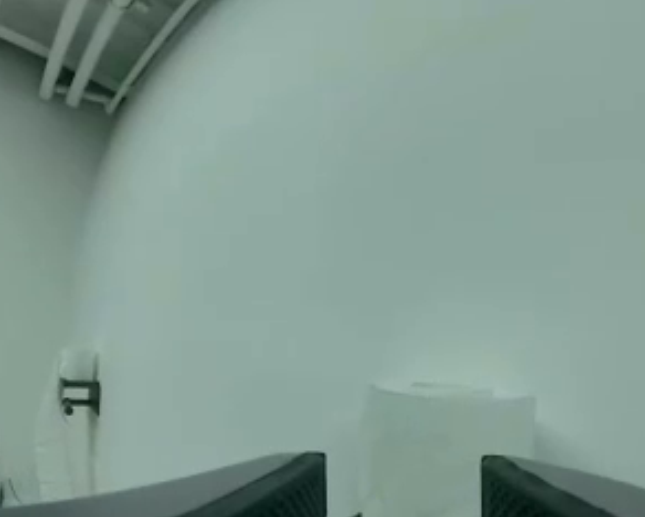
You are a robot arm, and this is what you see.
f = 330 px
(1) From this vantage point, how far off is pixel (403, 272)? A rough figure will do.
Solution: Roughly 28 cm.
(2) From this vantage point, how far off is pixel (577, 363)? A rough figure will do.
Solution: Roughly 17 cm.
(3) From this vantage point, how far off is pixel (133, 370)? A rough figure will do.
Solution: Roughly 68 cm.
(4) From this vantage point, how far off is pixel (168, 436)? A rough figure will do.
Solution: Roughly 51 cm.
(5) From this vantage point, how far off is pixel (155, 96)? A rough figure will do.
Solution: Roughly 129 cm.
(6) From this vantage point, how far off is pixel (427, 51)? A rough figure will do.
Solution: Roughly 34 cm.
